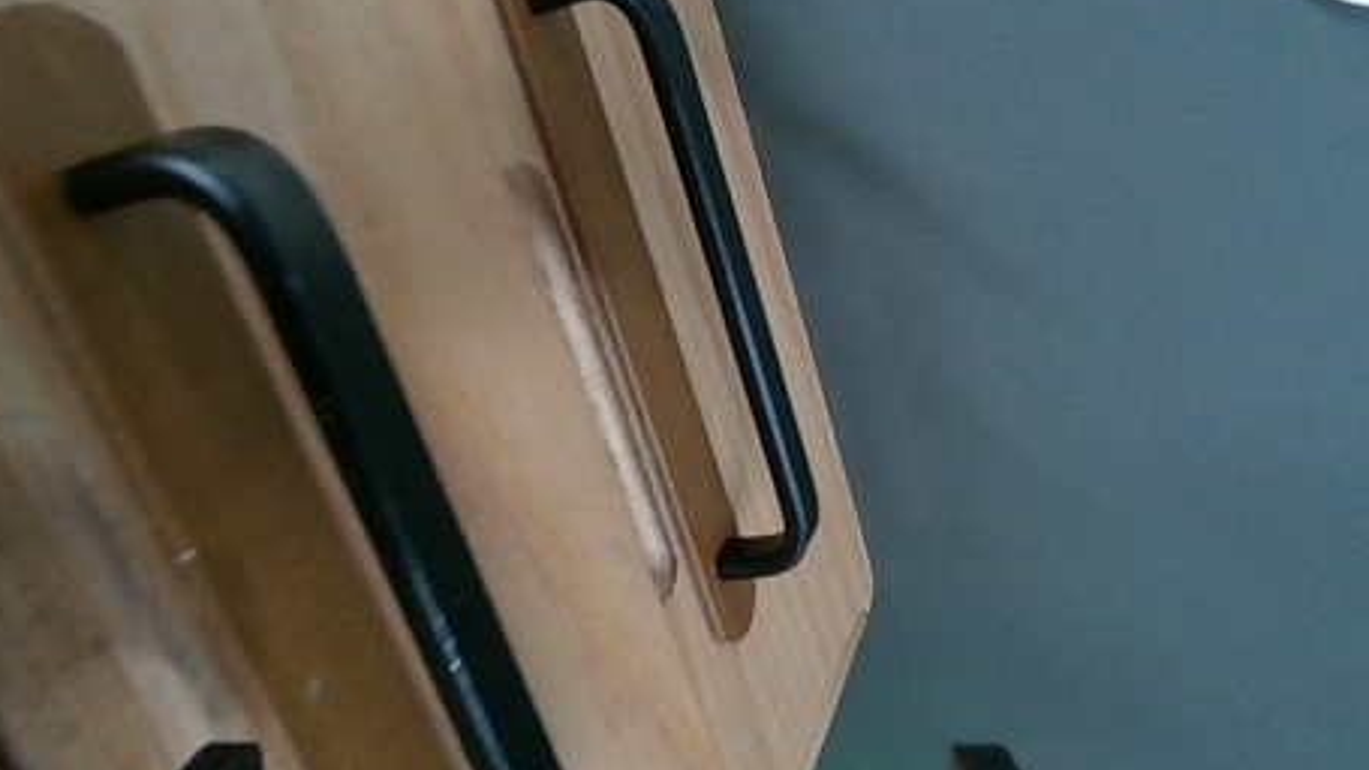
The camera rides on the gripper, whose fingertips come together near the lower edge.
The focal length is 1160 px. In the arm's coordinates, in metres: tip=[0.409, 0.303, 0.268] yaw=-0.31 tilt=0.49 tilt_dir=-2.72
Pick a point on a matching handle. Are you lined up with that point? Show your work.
Matching handle: pixel (720, 257)
Where the gripper would land: (949, 181)
Error right in the image ≈ -0.035 m
Error up in the image ≈ 0.016 m (measured parallel to the ground, though from here the point appears below the landing spot)
Image right, in the arm's axes = (cos(yaw), sin(yaw)) = (cos(-0.31), sin(-0.31)) = (0.952, -0.305)
Image up, in the arm's axes = (-sin(yaw), cos(yaw)) = (0.305, 0.952)
Move = error right × image right + error up × image up = -0.035 × (0.952, -0.305) + 0.016 × (0.305, 0.952) = (-0.028, 0.026) m
Goal = tip + move = (0.409, 0.303) + (-0.028, 0.026) = (0.381, 0.329) m
Length of the move = √((-0.028)² + 0.026²) = 0.038 m
Lined up (within 0.02 m)? 0.038 ≥ 0.02, so no
